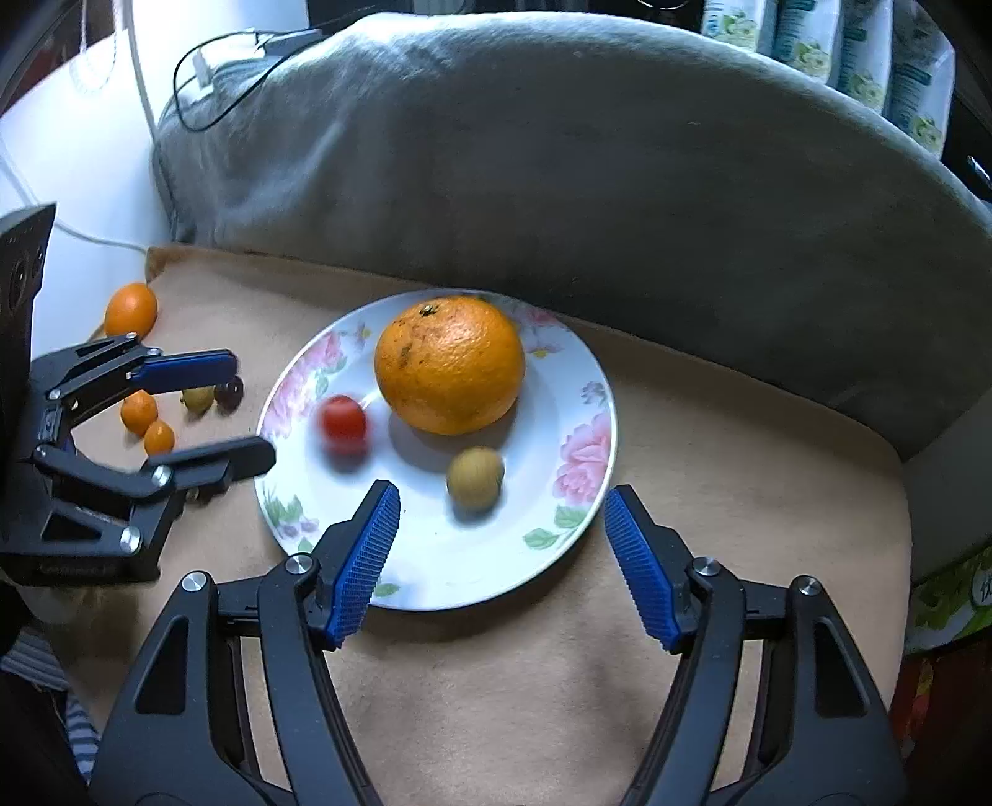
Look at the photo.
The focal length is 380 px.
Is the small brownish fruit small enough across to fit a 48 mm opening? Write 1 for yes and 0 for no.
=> 1
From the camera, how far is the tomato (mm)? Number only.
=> 170
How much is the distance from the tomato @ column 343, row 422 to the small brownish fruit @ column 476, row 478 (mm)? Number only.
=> 69
